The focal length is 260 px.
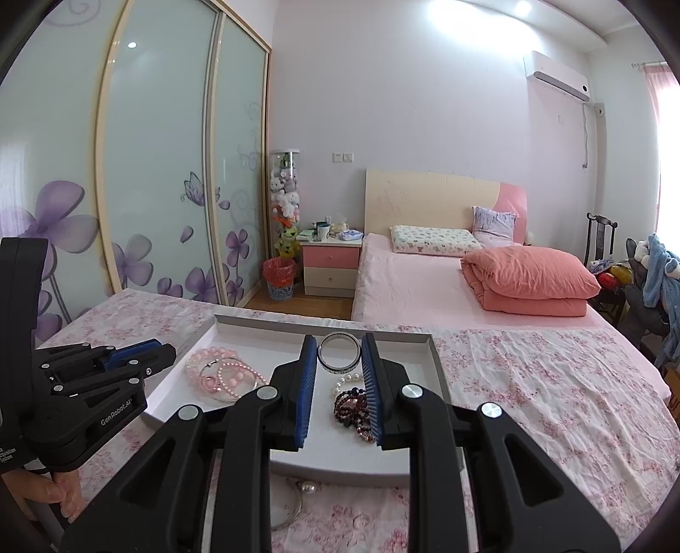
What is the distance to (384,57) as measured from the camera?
5.487 ft

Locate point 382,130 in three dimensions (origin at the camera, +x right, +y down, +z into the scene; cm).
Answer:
(35.7, -121.1, 193.1)

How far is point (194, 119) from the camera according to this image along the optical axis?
3.704ft

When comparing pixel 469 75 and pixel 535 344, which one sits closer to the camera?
pixel 535 344

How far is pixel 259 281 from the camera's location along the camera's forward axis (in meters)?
2.228

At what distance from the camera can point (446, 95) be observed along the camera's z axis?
1.728 metres

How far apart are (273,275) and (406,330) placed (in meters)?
1.699

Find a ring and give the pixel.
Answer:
[339, 352]

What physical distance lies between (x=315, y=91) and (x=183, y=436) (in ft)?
8.051

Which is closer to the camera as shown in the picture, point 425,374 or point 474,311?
point 425,374

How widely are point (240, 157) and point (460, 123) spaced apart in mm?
1824

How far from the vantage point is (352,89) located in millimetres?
1829

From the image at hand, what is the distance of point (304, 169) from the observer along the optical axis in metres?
2.124

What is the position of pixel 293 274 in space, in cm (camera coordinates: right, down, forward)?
(-36.3, -1.3, 206.1)

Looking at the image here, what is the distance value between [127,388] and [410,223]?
85.48 inches

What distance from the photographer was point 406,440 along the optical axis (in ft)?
0.207

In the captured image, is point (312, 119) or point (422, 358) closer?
point (422, 358)

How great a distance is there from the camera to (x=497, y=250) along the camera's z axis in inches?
46.81
